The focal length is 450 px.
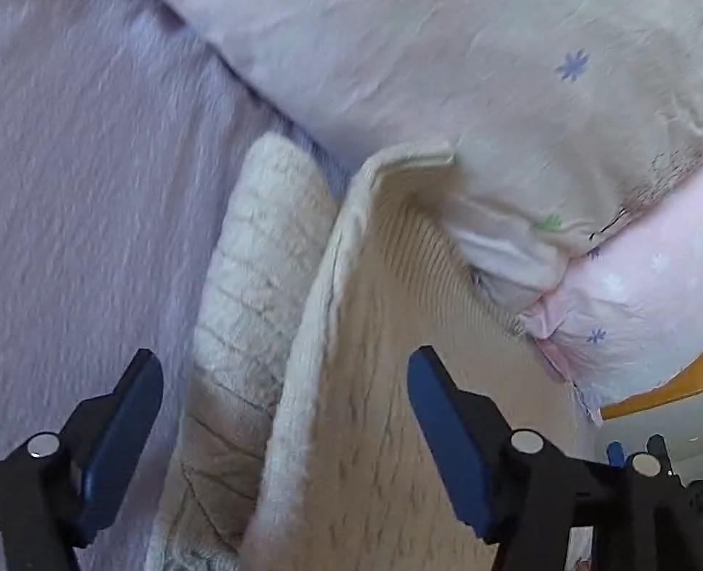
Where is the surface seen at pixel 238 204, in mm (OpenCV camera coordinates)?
(-42, -30, 161)

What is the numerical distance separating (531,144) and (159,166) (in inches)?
7.66

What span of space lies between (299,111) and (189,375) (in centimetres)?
13.5

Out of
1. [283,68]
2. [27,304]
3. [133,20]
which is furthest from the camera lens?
[283,68]

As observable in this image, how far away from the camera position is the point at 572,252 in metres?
0.348

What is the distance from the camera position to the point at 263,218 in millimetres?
162

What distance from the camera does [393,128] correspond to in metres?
0.206

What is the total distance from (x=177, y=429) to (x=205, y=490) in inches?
0.81

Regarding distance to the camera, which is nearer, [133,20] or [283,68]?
[133,20]

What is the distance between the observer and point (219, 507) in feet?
0.391

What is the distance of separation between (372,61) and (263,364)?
13.2cm

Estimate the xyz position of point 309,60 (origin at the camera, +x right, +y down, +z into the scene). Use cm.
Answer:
(-1.6, -9.6, 17.2)

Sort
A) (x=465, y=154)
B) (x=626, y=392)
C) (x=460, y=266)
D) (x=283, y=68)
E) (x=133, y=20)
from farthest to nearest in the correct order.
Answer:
(x=626, y=392), (x=460, y=266), (x=465, y=154), (x=283, y=68), (x=133, y=20)

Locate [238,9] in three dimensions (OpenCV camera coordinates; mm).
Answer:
(-43, -113, 152)

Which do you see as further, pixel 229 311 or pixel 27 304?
pixel 229 311

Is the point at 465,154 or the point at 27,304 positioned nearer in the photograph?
the point at 27,304

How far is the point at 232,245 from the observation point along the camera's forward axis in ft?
0.501

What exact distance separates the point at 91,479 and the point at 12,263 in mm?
64

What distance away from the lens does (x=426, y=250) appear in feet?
0.864

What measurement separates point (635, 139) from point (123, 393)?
12.24 inches

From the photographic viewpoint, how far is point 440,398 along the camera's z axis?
0.101 meters

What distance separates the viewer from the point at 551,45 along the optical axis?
0.181 meters

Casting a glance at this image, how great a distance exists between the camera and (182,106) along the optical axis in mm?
156
